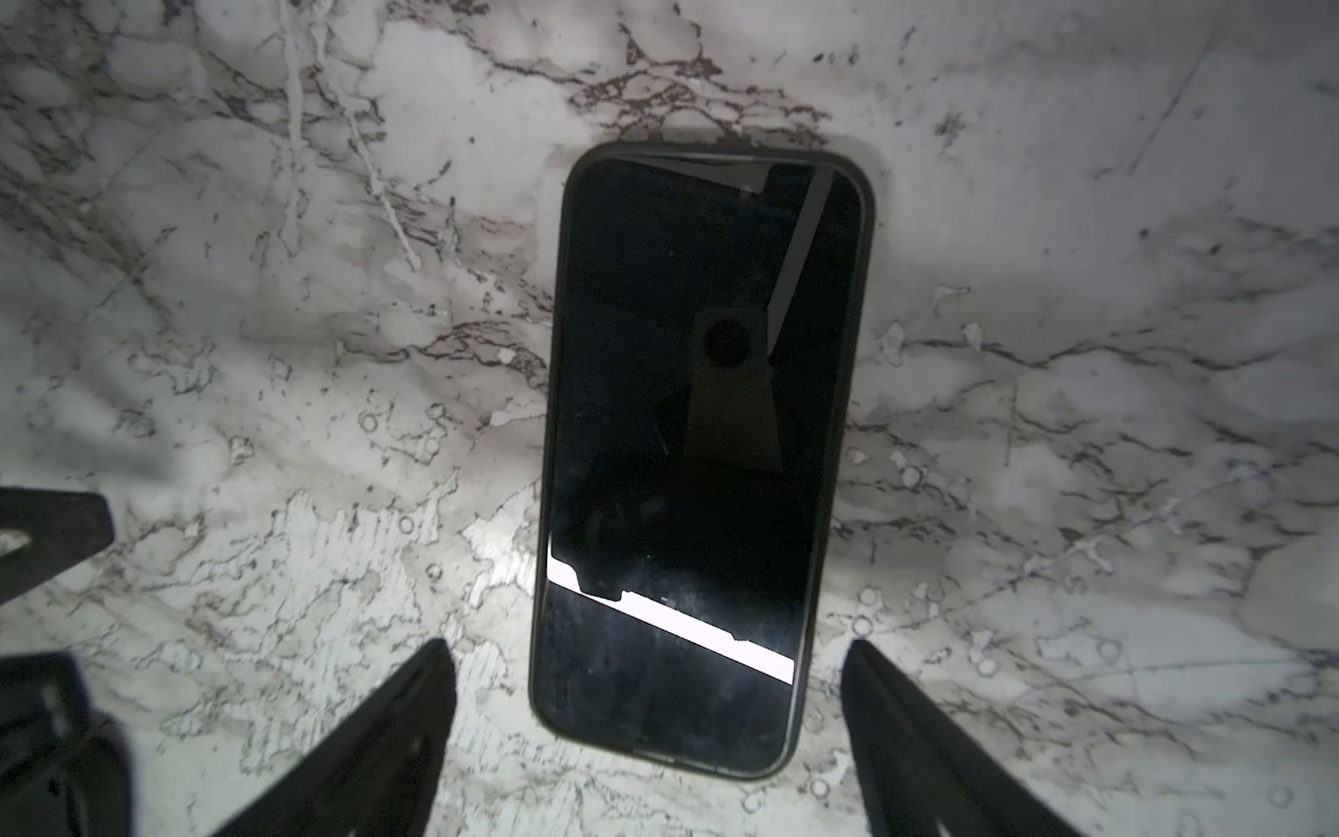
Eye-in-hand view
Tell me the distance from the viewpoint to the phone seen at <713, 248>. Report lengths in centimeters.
12 centimeters

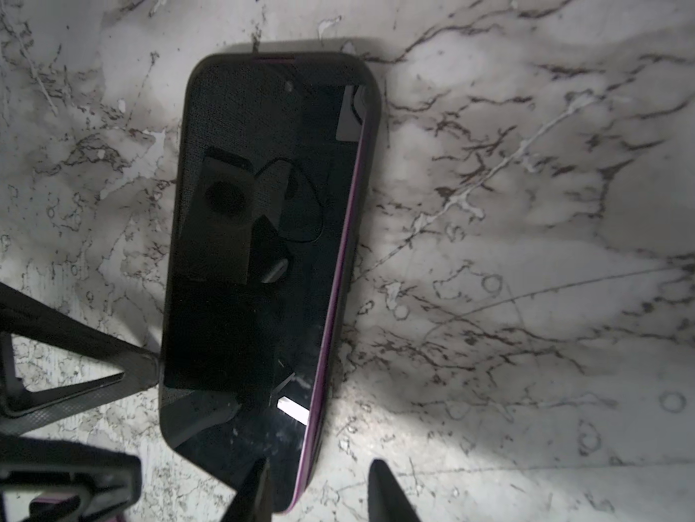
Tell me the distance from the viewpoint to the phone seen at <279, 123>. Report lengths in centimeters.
11 centimeters

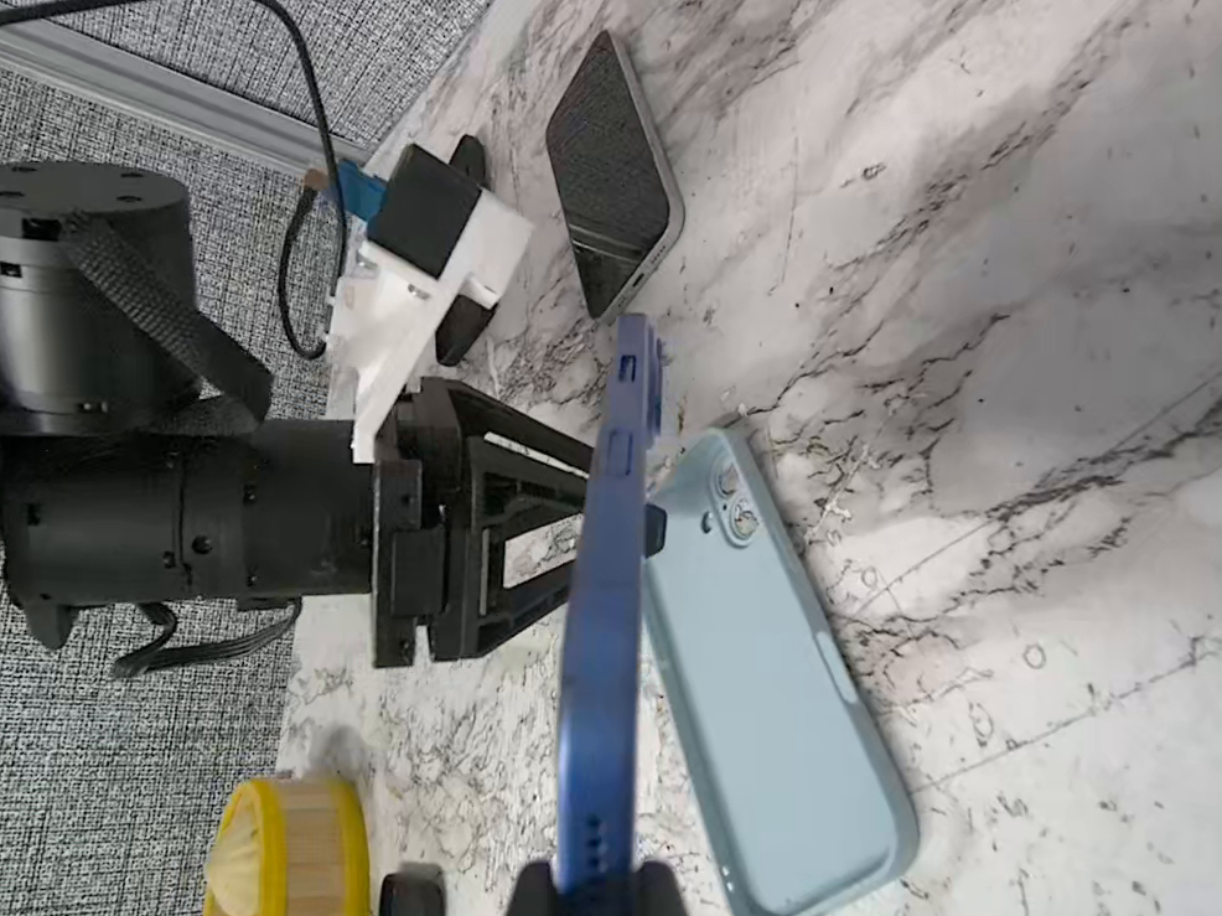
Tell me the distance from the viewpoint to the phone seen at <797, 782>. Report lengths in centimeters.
26 centimeters

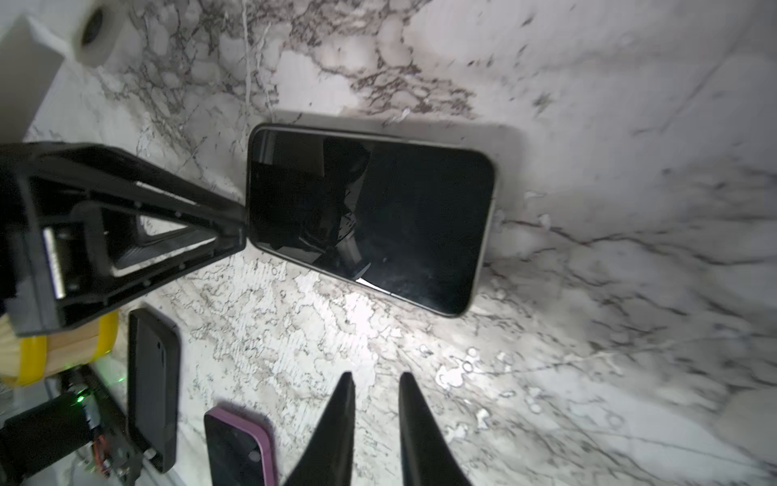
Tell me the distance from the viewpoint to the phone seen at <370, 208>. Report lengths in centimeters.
14 centimeters

